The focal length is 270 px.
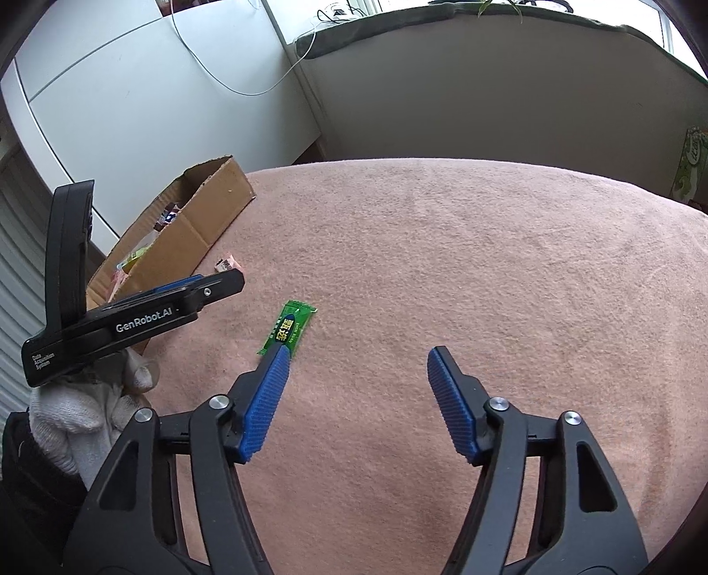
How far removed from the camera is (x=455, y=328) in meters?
0.148

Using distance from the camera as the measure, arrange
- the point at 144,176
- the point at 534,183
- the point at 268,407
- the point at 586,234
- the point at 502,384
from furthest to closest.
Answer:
1. the point at 144,176
2. the point at 534,183
3. the point at 586,234
4. the point at 502,384
5. the point at 268,407

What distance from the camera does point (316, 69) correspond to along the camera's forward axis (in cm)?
57.4

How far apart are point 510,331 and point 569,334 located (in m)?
0.039

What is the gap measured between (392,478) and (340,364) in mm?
73

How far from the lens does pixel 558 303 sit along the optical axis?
0.132m

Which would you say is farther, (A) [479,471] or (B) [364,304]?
(B) [364,304]

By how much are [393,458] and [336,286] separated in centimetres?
12.0

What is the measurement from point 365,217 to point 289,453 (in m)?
0.188

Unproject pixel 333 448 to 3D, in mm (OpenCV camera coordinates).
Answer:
(-12, 89, 124)

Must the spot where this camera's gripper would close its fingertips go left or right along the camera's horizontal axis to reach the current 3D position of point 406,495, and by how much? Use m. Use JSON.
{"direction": "right", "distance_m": 0.023}

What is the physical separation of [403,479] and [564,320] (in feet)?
0.409

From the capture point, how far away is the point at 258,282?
0.222 meters

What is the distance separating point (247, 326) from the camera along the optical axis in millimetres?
195

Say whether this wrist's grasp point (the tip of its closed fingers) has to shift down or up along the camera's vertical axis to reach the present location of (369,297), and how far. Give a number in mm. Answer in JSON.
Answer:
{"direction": "up", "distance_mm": 25}

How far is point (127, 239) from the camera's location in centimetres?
30.2

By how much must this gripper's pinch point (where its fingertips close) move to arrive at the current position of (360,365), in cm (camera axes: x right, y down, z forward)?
(0.2, 1.3, 2.3)

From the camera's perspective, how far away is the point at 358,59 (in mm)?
516

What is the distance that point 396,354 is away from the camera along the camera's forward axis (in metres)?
0.149

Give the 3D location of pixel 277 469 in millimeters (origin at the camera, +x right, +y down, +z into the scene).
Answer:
(-44, 107, 121)

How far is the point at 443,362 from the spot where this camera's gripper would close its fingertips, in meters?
0.047

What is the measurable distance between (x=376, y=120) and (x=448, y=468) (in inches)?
30.02

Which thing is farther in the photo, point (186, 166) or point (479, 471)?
point (186, 166)

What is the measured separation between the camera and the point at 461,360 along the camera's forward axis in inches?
5.32

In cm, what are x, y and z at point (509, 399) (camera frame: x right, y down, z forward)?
(7.8, 6.1, 11.3)

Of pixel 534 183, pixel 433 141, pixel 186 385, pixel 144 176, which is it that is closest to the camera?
pixel 186 385

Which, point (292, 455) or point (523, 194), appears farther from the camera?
point (523, 194)
